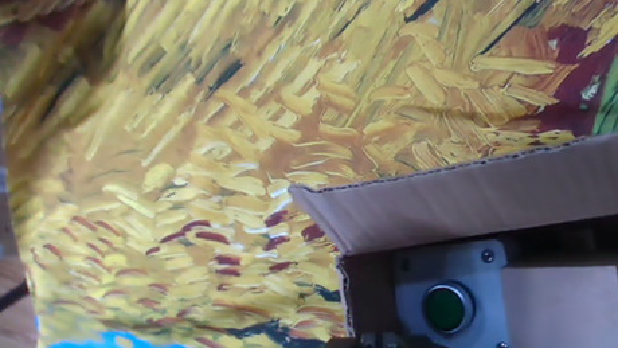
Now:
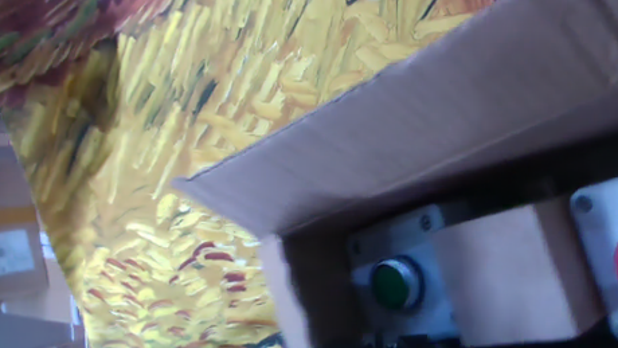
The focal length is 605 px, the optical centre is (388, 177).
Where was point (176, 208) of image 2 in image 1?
[170, 180]
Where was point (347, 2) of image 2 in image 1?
[405, 19]
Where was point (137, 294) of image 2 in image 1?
[104, 259]
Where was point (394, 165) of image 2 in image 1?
[518, 215]
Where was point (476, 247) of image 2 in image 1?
[546, 291]
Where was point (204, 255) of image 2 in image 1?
[196, 233]
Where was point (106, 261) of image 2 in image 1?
[72, 218]
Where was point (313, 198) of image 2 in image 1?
[423, 227]
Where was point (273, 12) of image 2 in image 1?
[321, 10]
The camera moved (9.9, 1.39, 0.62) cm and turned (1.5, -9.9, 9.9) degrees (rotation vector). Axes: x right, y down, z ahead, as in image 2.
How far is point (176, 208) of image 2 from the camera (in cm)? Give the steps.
Same point in image 1: (170, 180)
Lens distortion: small
With the camera's turn undone = (170, 180) rotated by (-1.5, 9.9, -9.9) degrees = (286, 222)
Parallax in x = 286 - 176 = 110 px
Pixels from centre = 286 - 388 = -102 px
Depth = (focal length * move right - pixels from centre * move ahead) / parallax = (605 * 9.9 - (-102) * 0.62) / 110 = (5989.5 - (-63.24)) / 110 = 6052.74 / 110 = 55.0 cm
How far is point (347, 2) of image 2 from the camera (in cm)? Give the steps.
Same point in image 1: (405, 19)
Lens distortion: small
With the camera's turn undone = (405, 19) rotated by (-1.5, 9.9, -9.9) degrees = (484, 24)
Parallax in x = 484 - 347 = 137 px
Pixels from centre = 484 - 388 = 96 px
Depth = (focal length * move right - pixels from centre * move ahead) / parallax = (605 * 9.9 - 96 * 0.62) / 137 = (5989.5 - 59.52) / 137 = 5929.98 / 137 = 43.3 cm
